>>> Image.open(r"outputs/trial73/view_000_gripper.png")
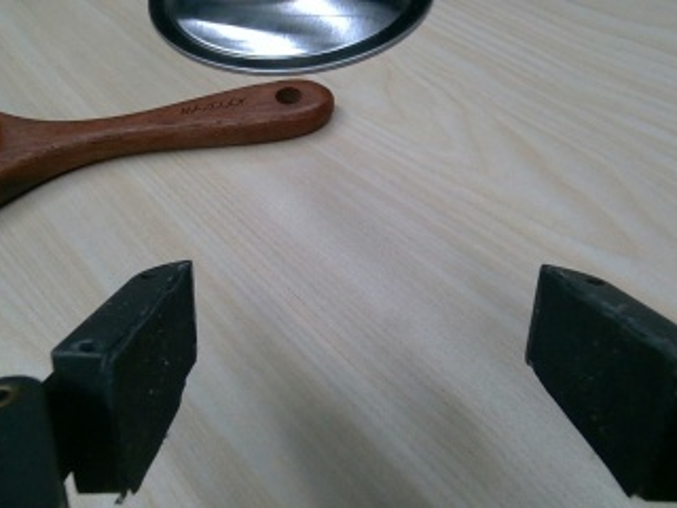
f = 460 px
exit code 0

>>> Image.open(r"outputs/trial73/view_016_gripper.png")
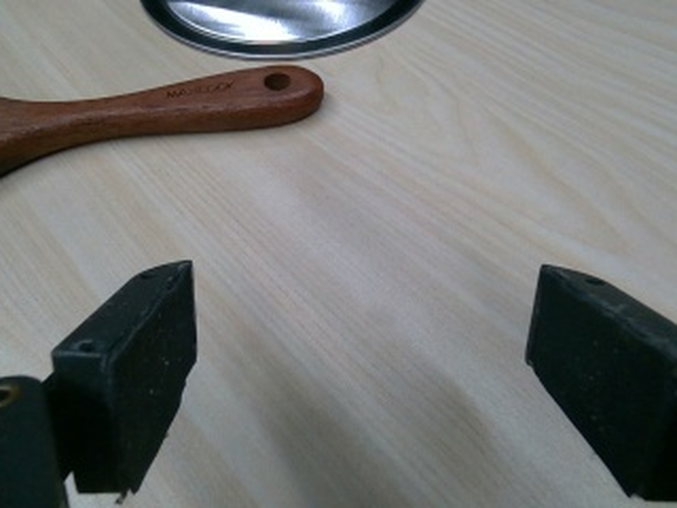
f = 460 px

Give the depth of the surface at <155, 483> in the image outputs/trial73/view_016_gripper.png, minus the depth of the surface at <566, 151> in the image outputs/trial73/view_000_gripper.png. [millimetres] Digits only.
-64
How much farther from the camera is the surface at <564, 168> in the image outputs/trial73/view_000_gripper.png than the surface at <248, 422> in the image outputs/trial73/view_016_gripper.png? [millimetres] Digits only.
52
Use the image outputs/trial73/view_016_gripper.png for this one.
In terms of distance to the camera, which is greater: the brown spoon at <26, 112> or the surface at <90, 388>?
brown spoon at <26, 112>
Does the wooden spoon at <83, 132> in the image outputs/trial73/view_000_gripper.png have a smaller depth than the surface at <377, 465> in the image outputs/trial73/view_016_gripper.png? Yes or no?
No.
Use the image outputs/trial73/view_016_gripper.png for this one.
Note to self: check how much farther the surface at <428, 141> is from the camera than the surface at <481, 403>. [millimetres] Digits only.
50
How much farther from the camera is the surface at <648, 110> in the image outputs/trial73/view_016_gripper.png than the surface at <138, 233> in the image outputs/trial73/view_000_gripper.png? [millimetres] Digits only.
25
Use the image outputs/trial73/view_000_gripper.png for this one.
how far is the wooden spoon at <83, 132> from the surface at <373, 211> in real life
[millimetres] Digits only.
112
